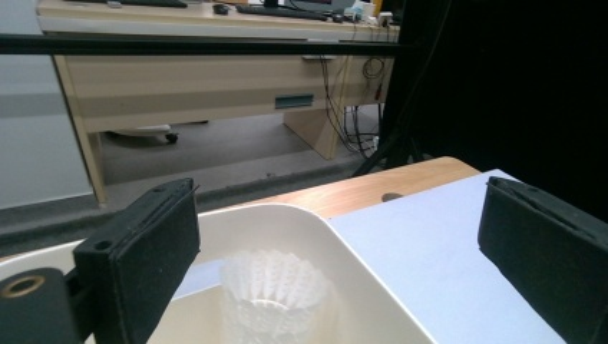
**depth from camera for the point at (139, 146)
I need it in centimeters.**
167.8 cm

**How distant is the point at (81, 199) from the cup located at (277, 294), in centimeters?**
138.7 cm

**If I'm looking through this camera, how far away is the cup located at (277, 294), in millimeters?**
195 mm

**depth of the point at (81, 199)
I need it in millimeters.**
1257 mm

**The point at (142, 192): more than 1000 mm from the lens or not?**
Yes

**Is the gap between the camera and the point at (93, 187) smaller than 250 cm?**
Yes

